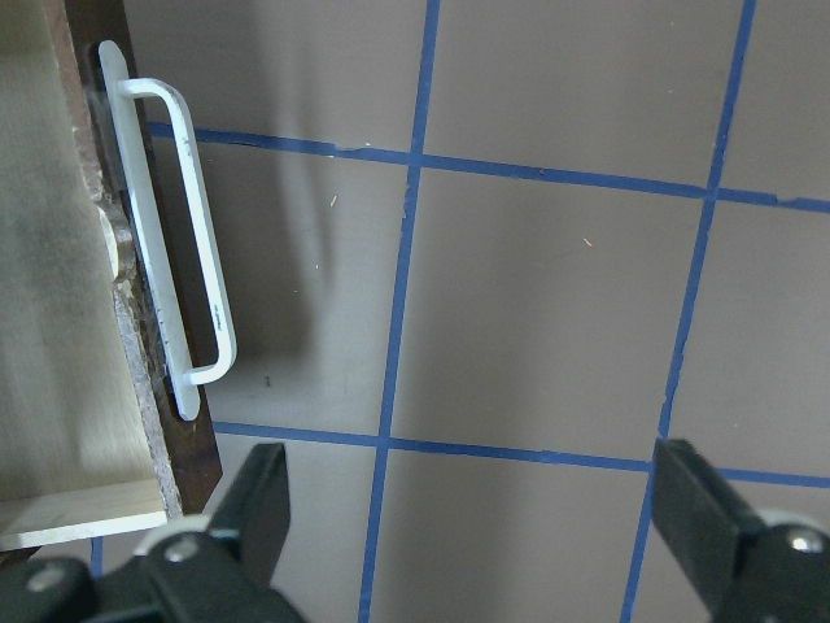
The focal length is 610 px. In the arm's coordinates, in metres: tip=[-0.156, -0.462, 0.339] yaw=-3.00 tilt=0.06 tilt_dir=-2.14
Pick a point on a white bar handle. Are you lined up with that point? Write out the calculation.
White bar handle: at (125, 90)
Going straight down, the gripper lands at: (432, 291)
Offset right in the image ≈ -0.160 m
Offset up in the image ≈ 0.128 m
Image right, in the arm's axes = (cos(yaw), sin(yaw)) = (cos(-3.00), sin(-3.00)) = (-0.990, -0.141)
Image up, in the arm's axes = (-sin(yaw), cos(yaw)) = (0.141, -0.990)
Move = offset right × image right + offset up × image up = -0.160 × (-0.990, -0.141) + 0.128 × (0.141, -0.990) = (0.176, -0.104) m
Target = tip + move = (-0.156, -0.462) + (0.176, -0.104) = (0.020, -0.566) m
Distance to move = √(0.176² + (-0.104)²) = 0.204 m
Lined up (within 0.02 m)? 0.204 ≥ 0.02, so no
